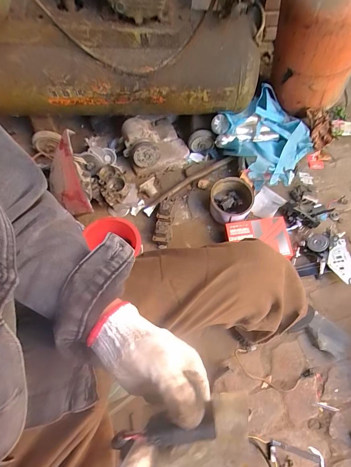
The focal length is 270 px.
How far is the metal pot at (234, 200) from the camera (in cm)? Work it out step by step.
Edges: (231, 176), (231, 222)
Real size ≈ 16.3 cm
Apparent size = 222 - 176 = 46 px
Depth = focal length · real size / apparent size = 270 · 16.3 / 46 = 95.7 cm
